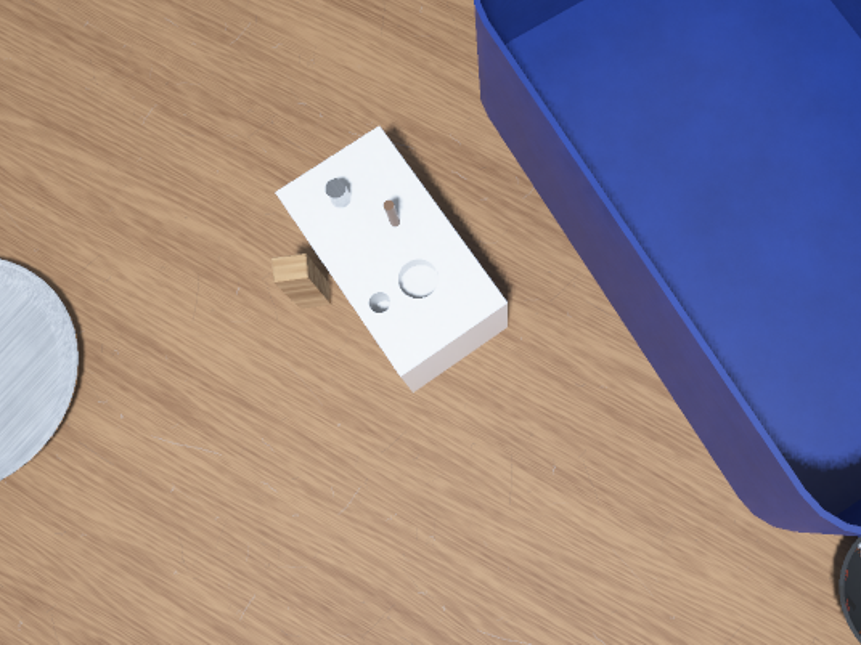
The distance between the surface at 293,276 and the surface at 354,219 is 50 mm.
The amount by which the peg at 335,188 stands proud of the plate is 19 mm.
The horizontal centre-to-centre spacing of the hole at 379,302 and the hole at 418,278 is 27 mm.
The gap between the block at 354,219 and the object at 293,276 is 5 mm.
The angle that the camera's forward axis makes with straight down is 12 degrees.
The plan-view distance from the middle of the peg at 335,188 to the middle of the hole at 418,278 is 70 mm.
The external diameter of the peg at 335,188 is 12 mm.
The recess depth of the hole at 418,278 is 14 mm.
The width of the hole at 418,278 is 24 mm.
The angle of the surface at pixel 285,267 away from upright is 90 degrees.
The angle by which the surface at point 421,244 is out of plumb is 90 degrees.
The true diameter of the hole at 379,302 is 13 mm.
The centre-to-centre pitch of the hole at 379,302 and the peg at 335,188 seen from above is 70 mm.
